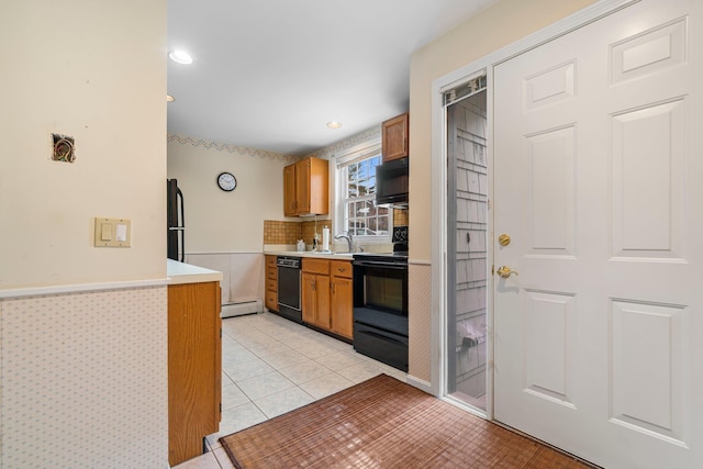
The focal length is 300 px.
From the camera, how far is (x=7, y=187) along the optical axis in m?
1.02

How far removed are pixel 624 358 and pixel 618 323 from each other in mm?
151

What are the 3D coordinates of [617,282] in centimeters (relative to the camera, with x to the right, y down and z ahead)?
(119, 22, 134)

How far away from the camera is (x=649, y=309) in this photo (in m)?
1.26

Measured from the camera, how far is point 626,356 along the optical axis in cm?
132

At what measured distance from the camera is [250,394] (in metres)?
2.08

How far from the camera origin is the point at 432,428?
1690mm

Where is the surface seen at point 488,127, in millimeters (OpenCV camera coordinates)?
(814, -634, 1789)

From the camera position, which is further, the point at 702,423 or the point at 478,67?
the point at 478,67

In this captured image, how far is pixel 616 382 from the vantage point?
1.33 metres

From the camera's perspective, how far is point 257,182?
15.0 feet

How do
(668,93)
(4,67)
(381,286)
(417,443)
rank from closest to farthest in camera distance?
(4,67)
(668,93)
(417,443)
(381,286)

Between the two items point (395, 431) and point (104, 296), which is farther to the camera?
point (395, 431)

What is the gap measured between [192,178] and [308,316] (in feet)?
7.91

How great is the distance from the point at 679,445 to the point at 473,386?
3.49 ft

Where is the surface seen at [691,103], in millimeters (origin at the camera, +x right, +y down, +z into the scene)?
(1324, -509, 1170)

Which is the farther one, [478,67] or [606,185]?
[478,67]

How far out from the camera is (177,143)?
3926mm

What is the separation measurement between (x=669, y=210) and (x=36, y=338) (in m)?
2.46

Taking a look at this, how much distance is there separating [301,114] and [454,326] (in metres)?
2.61

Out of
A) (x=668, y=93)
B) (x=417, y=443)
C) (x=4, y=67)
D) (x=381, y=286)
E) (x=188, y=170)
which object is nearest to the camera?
(x=4, y=67)

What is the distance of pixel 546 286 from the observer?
1.55 meters

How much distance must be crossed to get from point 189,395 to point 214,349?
8.9 inches
